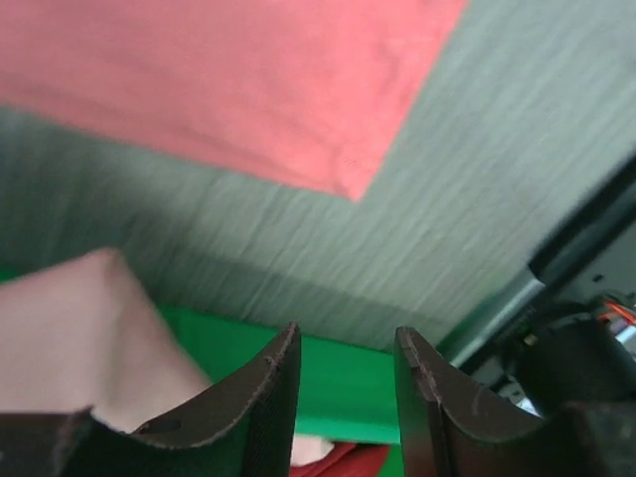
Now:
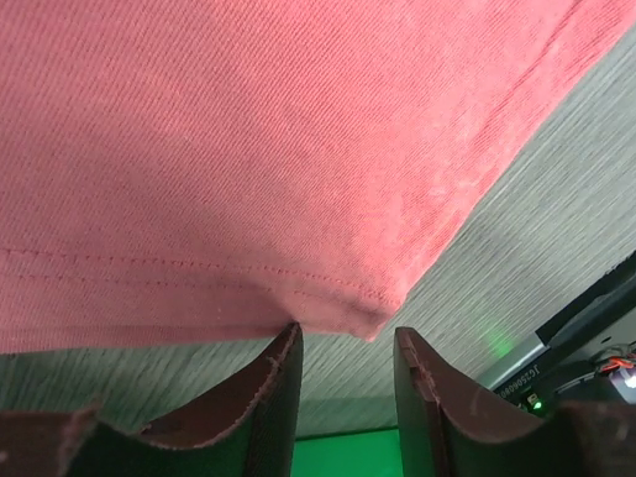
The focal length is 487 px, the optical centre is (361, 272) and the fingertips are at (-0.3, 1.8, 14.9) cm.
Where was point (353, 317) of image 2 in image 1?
[335, 168]
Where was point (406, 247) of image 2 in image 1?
[378, 98]
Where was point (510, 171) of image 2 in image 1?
[459, 41]
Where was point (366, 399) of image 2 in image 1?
[363, 302]
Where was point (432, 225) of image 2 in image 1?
[398, 78]
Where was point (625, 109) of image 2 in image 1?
out of view
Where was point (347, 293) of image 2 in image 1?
[330, 139]
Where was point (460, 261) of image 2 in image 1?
[430, 136]
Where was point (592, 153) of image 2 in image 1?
[533, 38]
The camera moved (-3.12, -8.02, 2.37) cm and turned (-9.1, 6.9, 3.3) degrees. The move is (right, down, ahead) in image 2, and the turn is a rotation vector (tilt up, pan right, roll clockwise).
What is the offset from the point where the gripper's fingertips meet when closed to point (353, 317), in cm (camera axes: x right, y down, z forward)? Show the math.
Same point in image 1: (335, 168)
Lens distortion: small
Corrected for the turn = (335, 168) rotated by (9.1, -6.9, -3.3) degrees = (264, 85)
Parallax in y = 85 - 317 = -232 px
Pixels from centre = 85 - 272 = -187 px
Depth = (focal length × move down - pixels from centre × move ahead) / parallax = (487 × (-8.02) - (-187) × 2.37) / (-232) = (-3905.74 - (-443.19)) / (-232) = -3462.55 / (-232) = 14.9 cm
Right of the camera = (x - centre x) × depth / focal length = (353 - 361) × 14.9 / 487 = -0.2 cm
Down from the camera = (y - centre y) × depth / focal length = (317 - 272) × 14.9 / 487 = 1.4 cm
Offset = (right, down, depth) - fingertips = (-0.2, 1.4, 14.9) - (-0.3, 1.8, 14.9) = (0.1, -0.4, 0.0) cm
If I closed now, would that point be between the fingertips? yes
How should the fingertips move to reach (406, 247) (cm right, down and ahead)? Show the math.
Same point in image 1: (378, 98)
Lens distortion: small
Corrected for the turn = (378, 98) rotated by (9.1, -6.9, -3.3) degrees = (305, 5)
Parallax in y = 5 - 247 = -242 px
Pixels from centre = 5 - 272 = -267 px
Depth = (focal length × move down - pixels from centre × move ahead) / parallax = (487 × (-8.02) - (-267) × 2.37) / (-242) = (-3905.74 - (-632.79)) / (-242) = -3272.95 / (-242) = 13.5 cm
Right of the camera = (x - centre x) × depth / focal length = (406 - 361) × 13.5 / 487 = 1.2 cm
Down from the camera = (y - centre y) × depth / focal length = (247 - 272) × 13.5 / 487 = -0.7 cm
Offset = (right, down, depth) - fingertips = (1.2, -0.7, 13.5) - (-0.3, 1.8, 14.9) = (1.5, -2.5, -1.4) cm
If I closed now, would that point be between the fingertips? no
